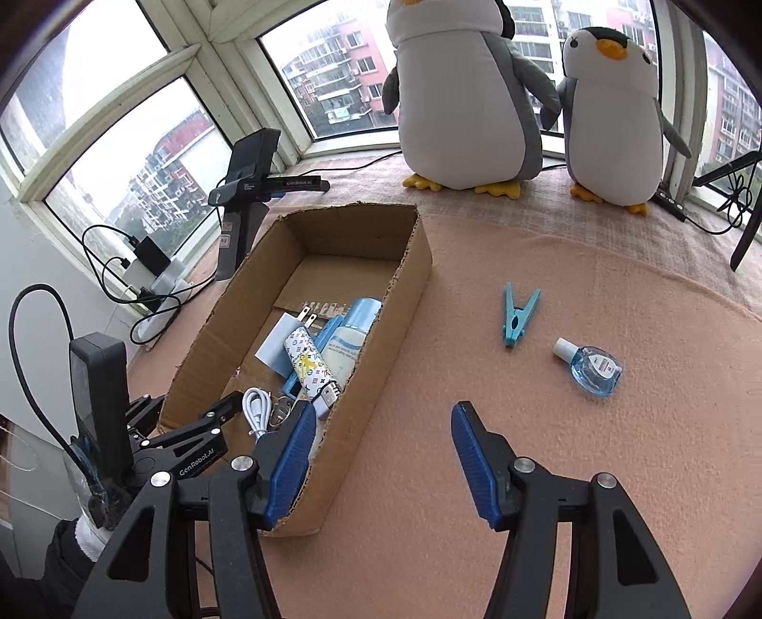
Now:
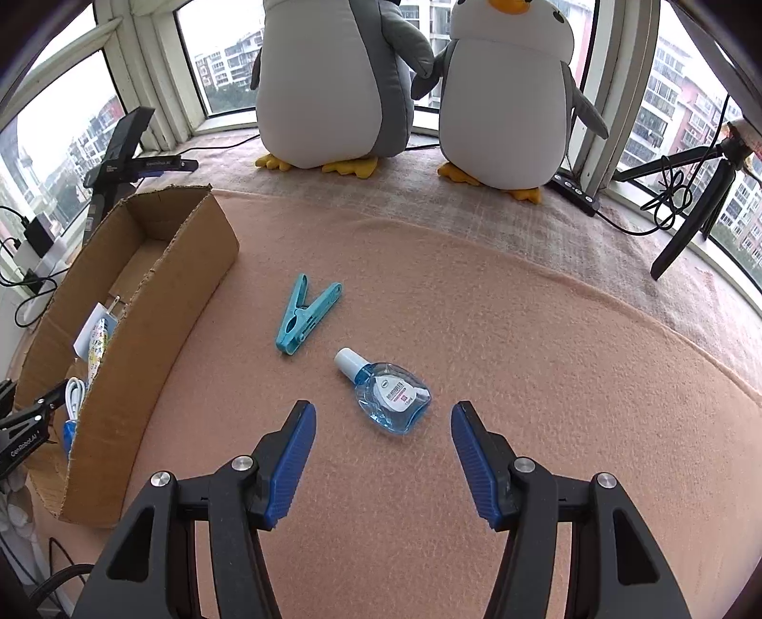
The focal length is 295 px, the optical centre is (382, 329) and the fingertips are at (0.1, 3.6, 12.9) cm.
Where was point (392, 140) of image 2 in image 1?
[533, 165]
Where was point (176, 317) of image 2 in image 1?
[402, 322]
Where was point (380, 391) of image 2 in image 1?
[593, 366]
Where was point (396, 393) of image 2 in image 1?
[603, 365]
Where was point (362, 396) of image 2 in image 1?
[578, 372]
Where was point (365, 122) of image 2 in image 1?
[510, 150]
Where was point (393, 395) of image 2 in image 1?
[602, 368]
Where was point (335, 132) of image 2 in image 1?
[488, 158]
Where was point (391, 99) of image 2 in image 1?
[530, 130]
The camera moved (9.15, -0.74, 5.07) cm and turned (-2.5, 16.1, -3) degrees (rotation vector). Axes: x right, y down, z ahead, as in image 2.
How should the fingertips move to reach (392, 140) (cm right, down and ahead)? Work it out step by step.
Same point in image 1: (533, 165)
Lens distortion: too large to triangulate
Estimated depth ~ 24.0 cm
Right of the camera ~ 0.9 cm
Down from the camera ~ -18.1 cm
Offset = (right, down, depth) - fingertips = (0.9, -18.1, 24.0) - (0.1, 3.6, 12.9) = (0.8, -21.7, 11.1) cm
Would closing now pinch that exact spot? no
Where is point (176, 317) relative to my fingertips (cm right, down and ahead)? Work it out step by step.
Same point in image 1: (402, 322)
Lens distortion: too large to triangulate
Estimated depth ~ 16.1 cm
Right of the camera ~ -13.7 cm
Down from the camera ~ -0.8 cm
Offset = (right, down, depth) - fingertips = (-13.7, -0.8, 16.1) - (0.1, 3.6, 12.9) = (-13.8, -4.4, 3.2) cm
Would closing now pinch that exact spot? no
